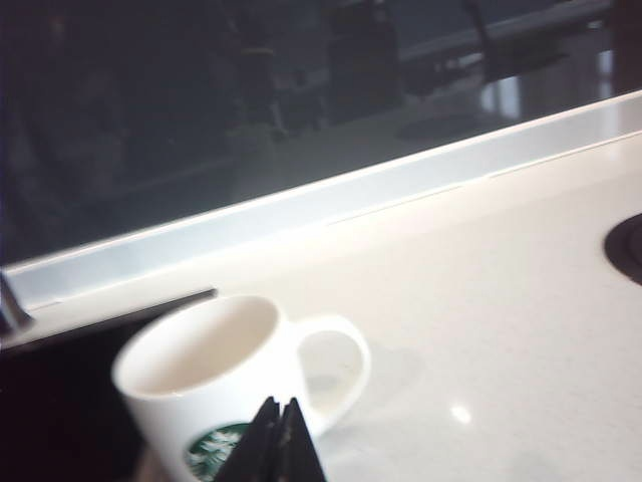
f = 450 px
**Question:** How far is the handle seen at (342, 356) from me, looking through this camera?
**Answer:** 34.0 cm

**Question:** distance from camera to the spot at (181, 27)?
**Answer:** 52.2 cm

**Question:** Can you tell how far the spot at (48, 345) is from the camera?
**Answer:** 47.2 cm

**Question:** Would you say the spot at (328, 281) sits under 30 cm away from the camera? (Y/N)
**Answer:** N

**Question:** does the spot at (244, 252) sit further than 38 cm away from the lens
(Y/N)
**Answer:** Y

